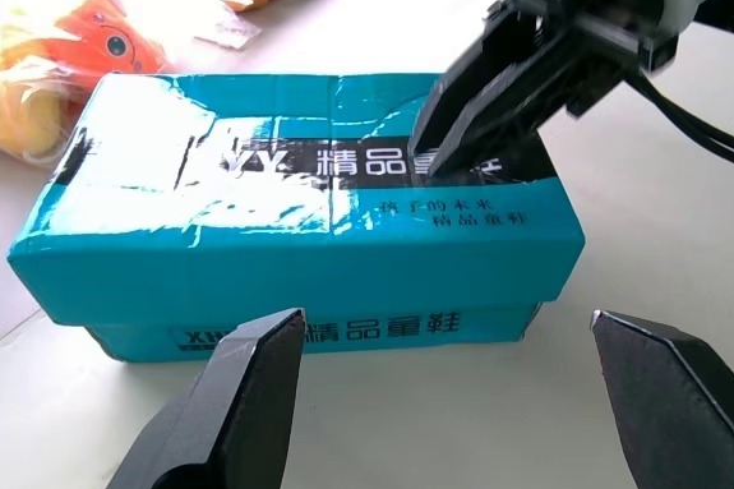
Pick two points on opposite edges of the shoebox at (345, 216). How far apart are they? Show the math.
Physical size: about 21.3 cm
Edge pixels: (28, 218), (574, 216)
Apparent size = sqrt((574 - 28)^2 + (218 - 216)^2) = 546 px
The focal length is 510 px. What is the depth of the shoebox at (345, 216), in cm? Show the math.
Depth = focal length * physical size / apparent size = 510 * 21.3 / 546 = 19.9 cm
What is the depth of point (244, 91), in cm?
25.3
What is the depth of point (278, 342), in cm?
8.3
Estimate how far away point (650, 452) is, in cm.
8.1
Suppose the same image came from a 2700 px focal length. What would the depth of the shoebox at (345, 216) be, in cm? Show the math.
Depth = focal length * physical size / apparent size = 2700 * 21.3 / 546 = 105.3 cm
